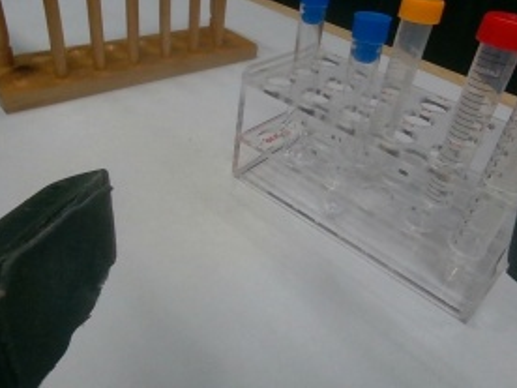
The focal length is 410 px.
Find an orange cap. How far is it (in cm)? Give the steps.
Location: (422, 6)
Opposite edges: (401, 3), (441, 13)
Size in pixels = sqrt((441 - 401)^2 + (13 - 3)^2) = 41 px
Real size ≈ 2.0 cm
Depth = focal length * real size / size in pixels = 410 * 2.0 / 41 = 20.0 cm
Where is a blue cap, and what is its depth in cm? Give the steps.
Location: (369, 23)
Opposite edges: (353, 37), (386, 37)
Size in pixels = 386 - 353 = 33 px
Real size ≈ 1.5 cm
Depth = focal length * real size / size in pixels = 410 * 1.5 / 33 = 18.6 cm
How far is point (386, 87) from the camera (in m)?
0.231
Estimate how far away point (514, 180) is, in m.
0.164
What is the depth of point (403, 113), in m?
0.215
